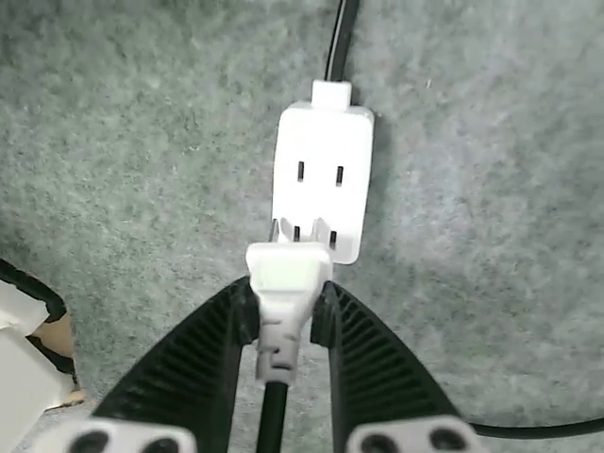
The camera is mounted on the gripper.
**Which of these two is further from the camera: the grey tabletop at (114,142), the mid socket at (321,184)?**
grey tabletop

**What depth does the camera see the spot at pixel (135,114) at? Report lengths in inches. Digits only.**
5.9

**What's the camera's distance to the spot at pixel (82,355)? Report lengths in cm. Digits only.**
22.8

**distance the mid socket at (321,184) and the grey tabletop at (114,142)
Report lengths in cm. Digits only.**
8.3

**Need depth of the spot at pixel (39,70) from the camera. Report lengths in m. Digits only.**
0.149

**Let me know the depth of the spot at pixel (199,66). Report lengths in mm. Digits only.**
138

